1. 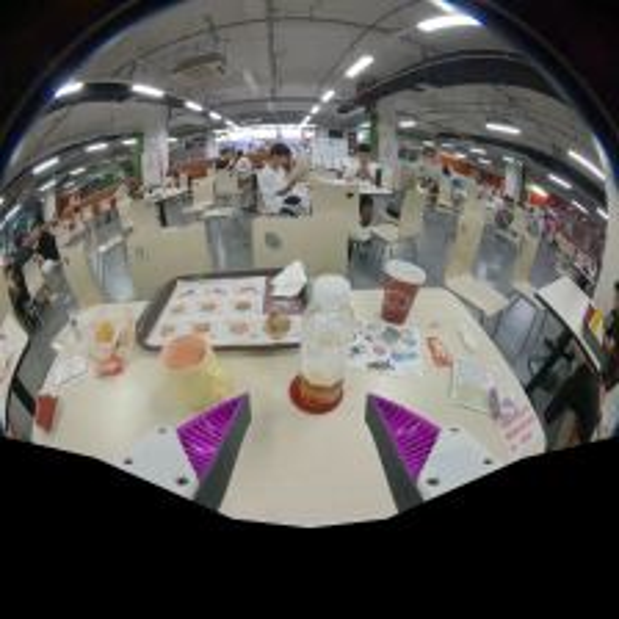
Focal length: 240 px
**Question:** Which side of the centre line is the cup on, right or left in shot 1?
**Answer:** Left

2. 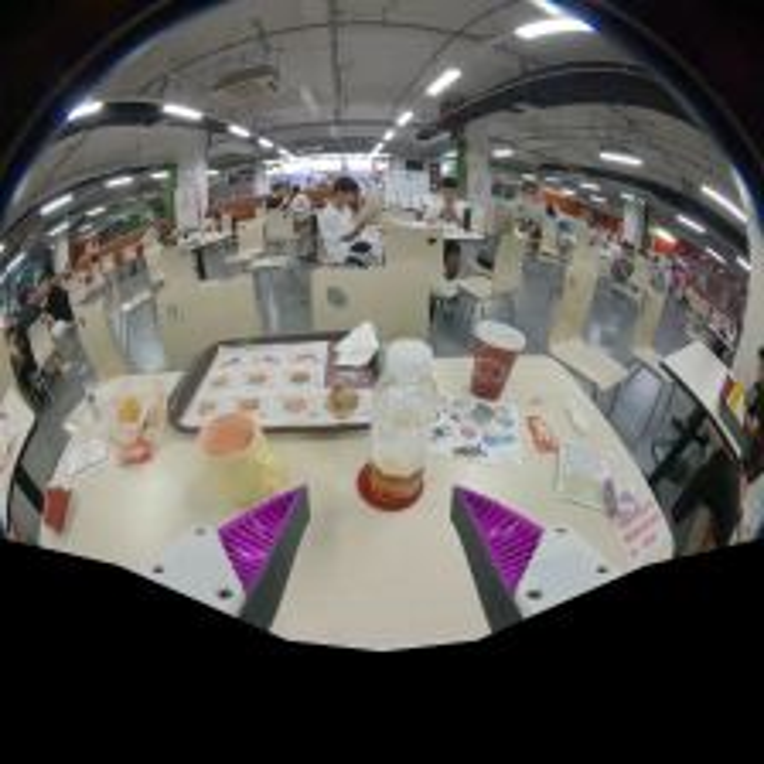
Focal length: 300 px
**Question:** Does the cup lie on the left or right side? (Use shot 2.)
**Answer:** Left

